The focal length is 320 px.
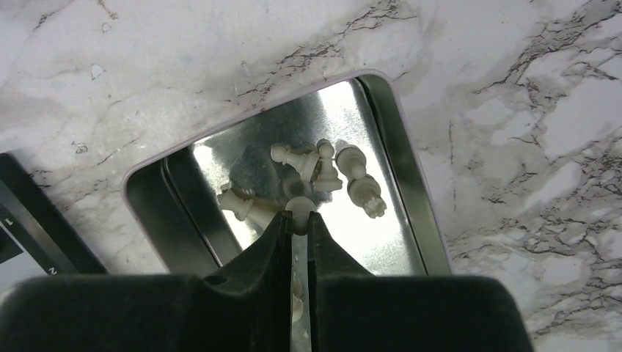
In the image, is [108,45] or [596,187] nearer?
[108,45]

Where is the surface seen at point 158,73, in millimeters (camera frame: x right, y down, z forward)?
(-77, -52, 158)

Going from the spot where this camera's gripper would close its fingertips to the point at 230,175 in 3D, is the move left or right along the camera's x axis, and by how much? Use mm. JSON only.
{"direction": "left", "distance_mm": 40}

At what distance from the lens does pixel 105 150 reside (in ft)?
0.542

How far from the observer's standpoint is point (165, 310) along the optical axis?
0.104 feet

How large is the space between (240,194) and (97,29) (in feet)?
0.343

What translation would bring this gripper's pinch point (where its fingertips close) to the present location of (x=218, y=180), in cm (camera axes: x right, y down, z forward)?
(-4.7, -1.8, 2.6)

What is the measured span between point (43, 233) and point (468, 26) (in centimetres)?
24.3

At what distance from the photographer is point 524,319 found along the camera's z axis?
0.222m

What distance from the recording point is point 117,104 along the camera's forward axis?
0.524ft

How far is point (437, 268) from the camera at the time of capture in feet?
0.652

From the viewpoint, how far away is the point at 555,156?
19.0 centimetres

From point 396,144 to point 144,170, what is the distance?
13.6 centimetres

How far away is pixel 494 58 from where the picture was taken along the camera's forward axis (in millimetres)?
170

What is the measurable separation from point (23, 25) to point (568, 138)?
29.4cm

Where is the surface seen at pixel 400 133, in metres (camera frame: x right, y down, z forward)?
(0.047, -0.024, 0.173)

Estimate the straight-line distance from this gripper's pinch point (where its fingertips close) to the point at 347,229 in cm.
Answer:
5.0

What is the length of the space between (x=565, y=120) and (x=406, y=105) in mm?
97

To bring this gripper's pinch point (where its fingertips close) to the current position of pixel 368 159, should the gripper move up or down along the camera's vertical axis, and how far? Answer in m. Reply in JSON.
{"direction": "up", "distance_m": 0.029}

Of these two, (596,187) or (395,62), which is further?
(596,187)

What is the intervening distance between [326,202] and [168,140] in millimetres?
92

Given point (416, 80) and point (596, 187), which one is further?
point (596, 187)

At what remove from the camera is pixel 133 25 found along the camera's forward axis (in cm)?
15.1

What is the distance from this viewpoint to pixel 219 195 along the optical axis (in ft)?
0.564

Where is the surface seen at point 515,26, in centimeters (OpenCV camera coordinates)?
(10.7, -8.0, 16.7)
